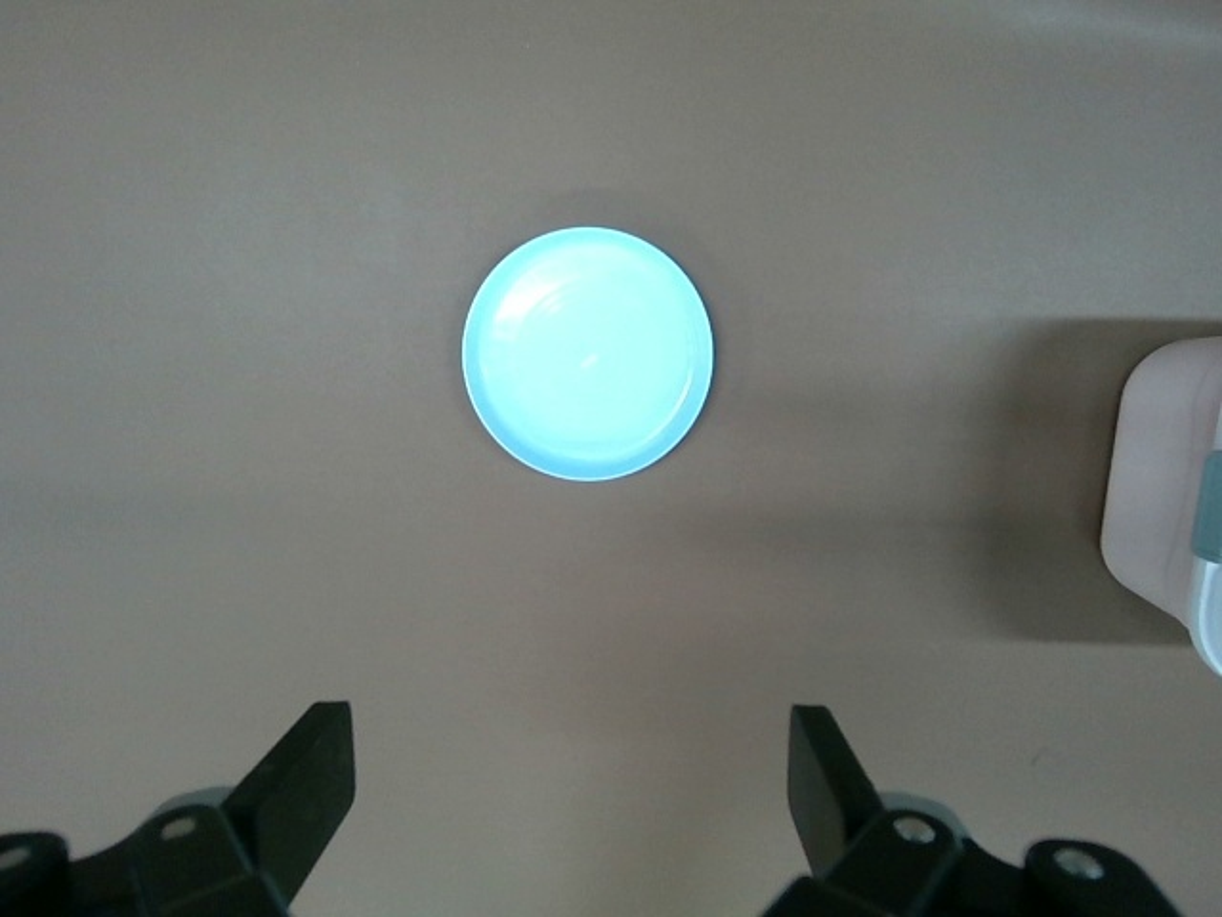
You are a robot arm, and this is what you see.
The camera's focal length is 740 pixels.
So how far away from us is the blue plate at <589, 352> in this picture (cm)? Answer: 56.0 cm.
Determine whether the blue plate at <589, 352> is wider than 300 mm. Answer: no
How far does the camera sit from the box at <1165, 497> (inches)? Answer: Roughly 19.2 in from the viewpoint.
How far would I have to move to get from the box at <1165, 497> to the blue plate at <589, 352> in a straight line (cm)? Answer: It's about 40.7 cm.
